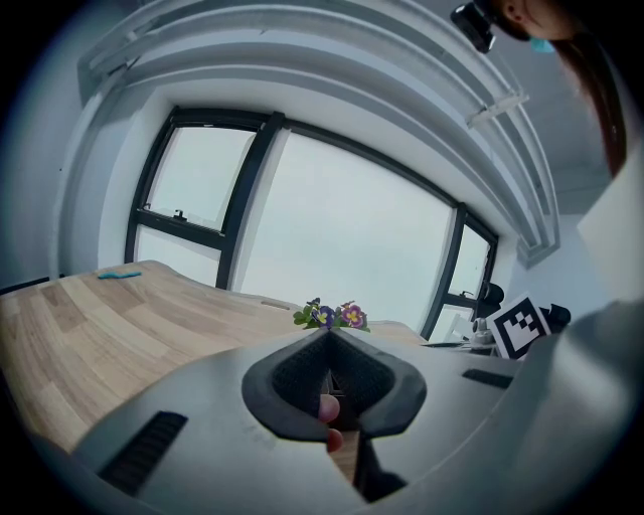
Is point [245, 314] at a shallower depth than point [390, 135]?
yep
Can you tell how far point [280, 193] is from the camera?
Roughly 89.8cm.
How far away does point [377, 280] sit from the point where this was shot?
It's 105.6cm away.
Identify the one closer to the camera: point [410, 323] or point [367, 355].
I'd say point [367, 355].
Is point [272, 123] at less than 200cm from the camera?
yep
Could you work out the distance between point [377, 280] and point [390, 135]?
About 95.4cm apart.
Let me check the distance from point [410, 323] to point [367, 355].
My estimate is 143.0cm.
